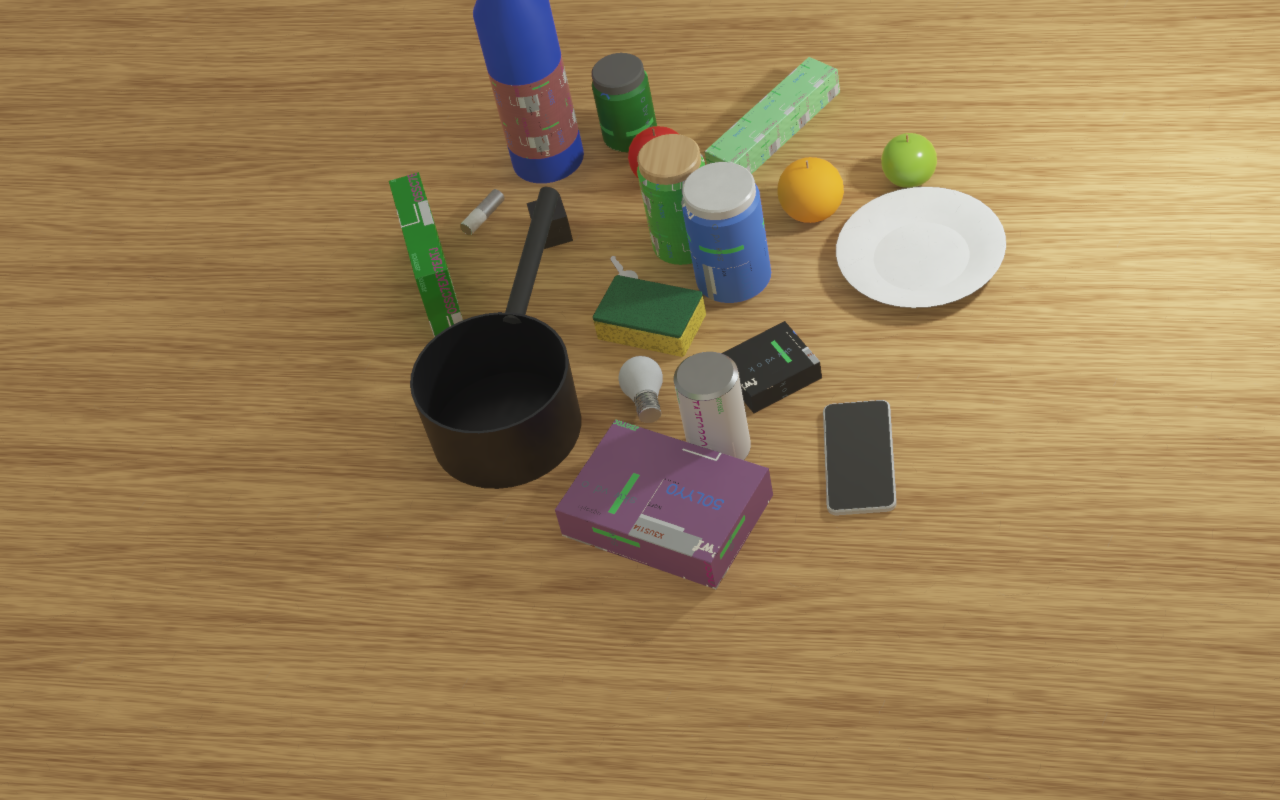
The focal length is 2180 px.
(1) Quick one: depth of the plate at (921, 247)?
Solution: 8.0 feet
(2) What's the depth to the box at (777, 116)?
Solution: 8.4 feet
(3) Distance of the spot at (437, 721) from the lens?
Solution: 7.0 feet
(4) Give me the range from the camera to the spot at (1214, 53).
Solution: 8.5 feet
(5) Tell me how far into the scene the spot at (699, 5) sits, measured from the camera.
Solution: 9.2 feet
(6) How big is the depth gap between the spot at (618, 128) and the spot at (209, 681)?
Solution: 1.3 feet
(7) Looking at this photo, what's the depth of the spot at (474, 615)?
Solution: 7.2 feet
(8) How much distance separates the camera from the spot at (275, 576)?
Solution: 7.5 feet
